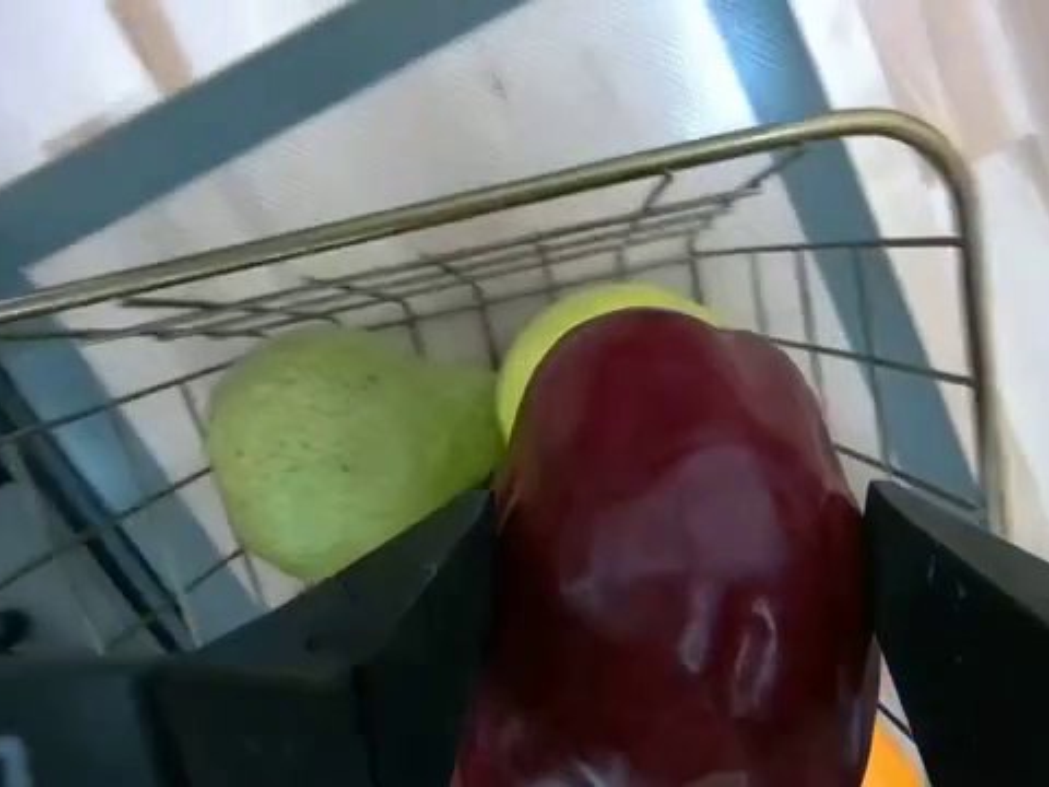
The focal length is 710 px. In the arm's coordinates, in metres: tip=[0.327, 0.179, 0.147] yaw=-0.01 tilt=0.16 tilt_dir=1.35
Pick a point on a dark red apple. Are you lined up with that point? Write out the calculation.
Dark red apple: at (685, 663)
Where the gripper would land: (670, 519)
Offset right in the image ~ -0.001 m
Offset up in the image ~ -0.009 m
Image right, in the arm's axes = (cos(yaw), sin(yaw)) = (cos(-0.01), sin(-0.01)) = (1.000, -0.010)
Image up, in the arm's axes = (-sin(yaw), cos(yaw)) = (0.010, 1.000)
Move = offset right * image right + offset up * image up = -0.001 * (1.000, -0.010) + (-0.009) * (0.010, 1.000) = (-0.001, -0.009) m
Goal = tip + move = (0.327, 0.179) + (-0.001, -0.009) = (0.326, 0.170) m
Distance to move = sqrt((-0.001)**2 + (-0.009)**2) = 0.009 m
Lined up (within 0.02 m)? 0.009 < 0.02, so yes
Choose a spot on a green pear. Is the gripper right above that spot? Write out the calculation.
Green pear: at (355, 436)
Where the gripper would land: (670, 519)
Offset right in the image ~ -0.074 m
Offset up in the image ~ -0.008 m (as if seen from straight overhead; perspective puts the point's pixel above the landing spot)
Image right, in the arm's axes = (cos(yaw), sin(yaw)) = (cos(-0.01), sin(-0.01)) = (1.000, -0.010)
Image up, in the arm's axes = (-sin(yaw), cos(yaw)) = (0.010, 1.000)
Move = offset right * image right + offset up * image up = -0.074 * (1.000, -0.010) + (-0.008) * (0.010, 1.000) = (-0.074, -0.007) m
Goal = tip + move = (0.327, 0.179) + (-0.074, -0.007) = (0.253, 0.172) m
Distance to move = sqrt((-0.074)**2 + (-0.007)**2) = 0.074 m
Lined up (within 0.02 m)? 0.074 >= 0.02, so no
